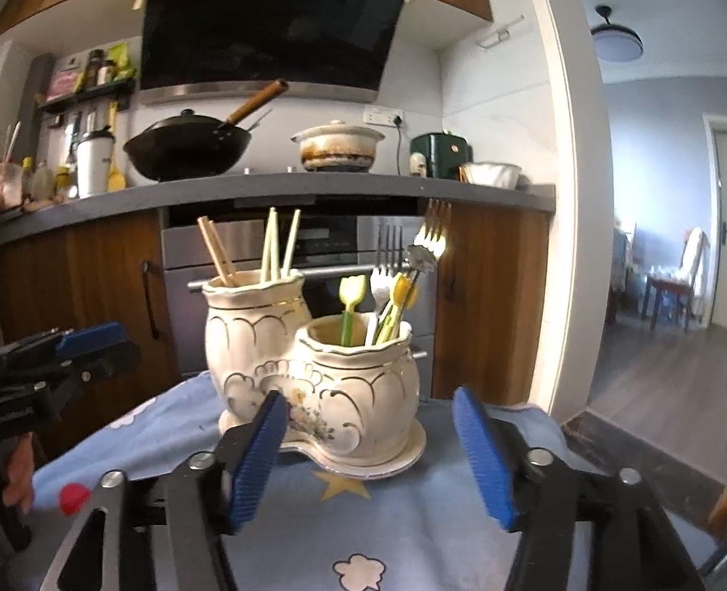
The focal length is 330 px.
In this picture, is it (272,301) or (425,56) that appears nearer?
(272,301)

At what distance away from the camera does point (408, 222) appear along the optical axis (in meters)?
0.714

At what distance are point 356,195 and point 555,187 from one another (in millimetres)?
646

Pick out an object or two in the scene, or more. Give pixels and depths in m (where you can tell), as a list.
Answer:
- cream ceramic double holder (351, 392): 0.201 m
- cloth (399, 537): 0.172 m
- black wok (191, 146): 0.641 m
- pot (338, 146): 0.826 m
- hallway (693, 334)

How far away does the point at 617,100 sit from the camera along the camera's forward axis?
2.226 meters

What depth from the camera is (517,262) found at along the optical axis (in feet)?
2.874

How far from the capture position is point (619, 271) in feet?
7.101

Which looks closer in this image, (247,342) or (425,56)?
(247,342)

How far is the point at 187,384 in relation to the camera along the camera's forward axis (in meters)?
0.353

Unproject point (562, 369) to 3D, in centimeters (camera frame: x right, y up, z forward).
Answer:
(65.1, -23.4, 91.5)

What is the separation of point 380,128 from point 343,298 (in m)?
1.166

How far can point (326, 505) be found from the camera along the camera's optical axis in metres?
0.203

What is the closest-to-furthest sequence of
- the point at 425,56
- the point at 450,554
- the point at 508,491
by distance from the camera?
the point at 508,491, the point at 450,554, the point at 425,56

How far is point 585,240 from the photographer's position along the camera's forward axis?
2.740 feet

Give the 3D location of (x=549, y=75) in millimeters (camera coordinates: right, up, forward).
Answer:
(584, 719, 752)

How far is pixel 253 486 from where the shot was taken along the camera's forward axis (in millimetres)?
74

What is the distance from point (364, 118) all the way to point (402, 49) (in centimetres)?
44.0

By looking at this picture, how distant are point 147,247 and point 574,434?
1366mm
